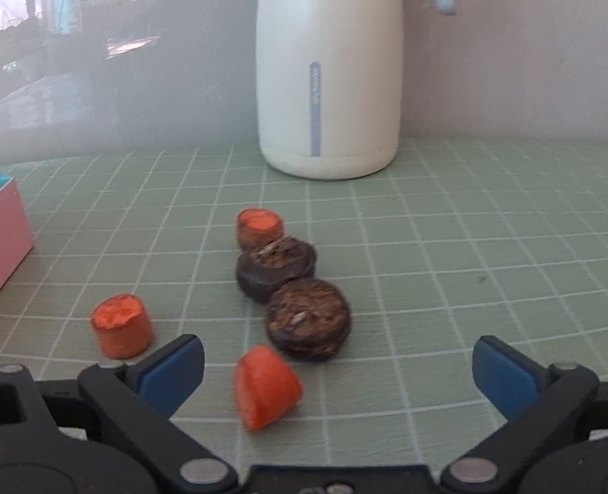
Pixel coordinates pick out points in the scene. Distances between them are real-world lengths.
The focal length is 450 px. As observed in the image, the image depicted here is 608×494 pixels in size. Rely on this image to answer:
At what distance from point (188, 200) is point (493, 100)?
34.5 cm

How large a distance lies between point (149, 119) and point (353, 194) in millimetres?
264

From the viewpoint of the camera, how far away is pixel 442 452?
0.542 feet

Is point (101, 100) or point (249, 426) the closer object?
point (249, 426)

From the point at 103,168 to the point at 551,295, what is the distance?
40.6 centimetres

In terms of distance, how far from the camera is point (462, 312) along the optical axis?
23.7 centimetres

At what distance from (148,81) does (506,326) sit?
1.392 ft

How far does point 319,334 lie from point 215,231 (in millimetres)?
143

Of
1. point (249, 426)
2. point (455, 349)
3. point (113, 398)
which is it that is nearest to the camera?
point (113, 398)

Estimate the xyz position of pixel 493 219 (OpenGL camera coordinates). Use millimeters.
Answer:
(140, 20, -318)

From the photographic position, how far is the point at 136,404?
7.5 centimetres

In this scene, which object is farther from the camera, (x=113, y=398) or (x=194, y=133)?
(x=194, y=133)

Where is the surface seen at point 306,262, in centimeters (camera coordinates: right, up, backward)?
(0.1, -0.8, -24.4)

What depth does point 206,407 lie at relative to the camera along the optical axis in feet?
0.628

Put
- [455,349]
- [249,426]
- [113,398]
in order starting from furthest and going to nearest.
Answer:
[455,349], [249,426], [113,398]

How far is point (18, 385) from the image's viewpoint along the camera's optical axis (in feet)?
0.247

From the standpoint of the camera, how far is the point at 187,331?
23.3 centimetres

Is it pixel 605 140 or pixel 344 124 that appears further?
pixel 605 140

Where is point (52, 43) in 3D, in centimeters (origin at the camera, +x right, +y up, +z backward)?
(-29.2, 22.7, -42.5)

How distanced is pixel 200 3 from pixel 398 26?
0.213 m

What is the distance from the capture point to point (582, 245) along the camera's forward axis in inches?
11.15

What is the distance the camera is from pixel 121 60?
44.1cm

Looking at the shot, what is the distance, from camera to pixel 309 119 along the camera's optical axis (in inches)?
13.67
